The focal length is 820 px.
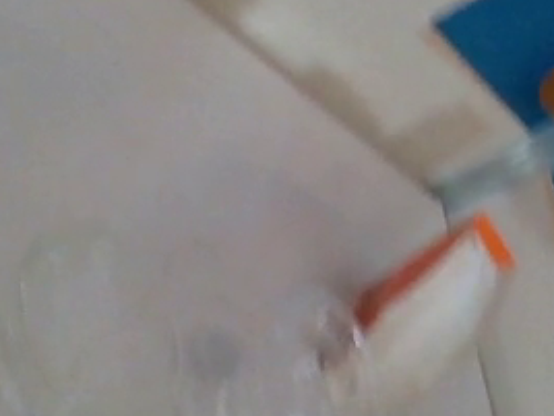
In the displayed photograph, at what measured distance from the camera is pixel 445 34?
77.7cm

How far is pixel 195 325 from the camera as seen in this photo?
0.50 m

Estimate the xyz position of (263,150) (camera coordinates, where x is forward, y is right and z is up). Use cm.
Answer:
(67.2, -1.1, 4.6)

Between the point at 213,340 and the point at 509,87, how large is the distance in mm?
496

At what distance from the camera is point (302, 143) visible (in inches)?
29.09

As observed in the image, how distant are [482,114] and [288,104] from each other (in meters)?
0.26

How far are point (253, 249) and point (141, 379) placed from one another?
0.17 m

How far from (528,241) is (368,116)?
0.818ft

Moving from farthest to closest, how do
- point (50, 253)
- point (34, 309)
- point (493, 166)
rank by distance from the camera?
point (493, 166) → point (50, 253) → point (34, 309)

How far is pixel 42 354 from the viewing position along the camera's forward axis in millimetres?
397

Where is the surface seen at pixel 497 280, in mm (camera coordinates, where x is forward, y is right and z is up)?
(633, 173, -57)

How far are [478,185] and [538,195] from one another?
0.07 meters

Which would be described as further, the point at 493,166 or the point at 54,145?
the point at 493,166

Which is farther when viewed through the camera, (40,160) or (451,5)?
(451,5)

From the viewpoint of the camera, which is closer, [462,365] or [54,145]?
[54,145]

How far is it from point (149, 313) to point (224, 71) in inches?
10.48

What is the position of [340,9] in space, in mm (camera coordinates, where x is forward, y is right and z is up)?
(732, 56, 174)

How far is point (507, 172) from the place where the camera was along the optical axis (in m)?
0.97

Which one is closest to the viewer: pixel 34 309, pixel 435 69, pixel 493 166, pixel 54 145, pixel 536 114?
pixel 34 309

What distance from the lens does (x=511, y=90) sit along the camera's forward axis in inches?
34.05

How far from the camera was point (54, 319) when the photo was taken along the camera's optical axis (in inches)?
16.28

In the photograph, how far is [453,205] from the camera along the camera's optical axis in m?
1.00

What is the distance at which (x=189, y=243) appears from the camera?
1.752 ft
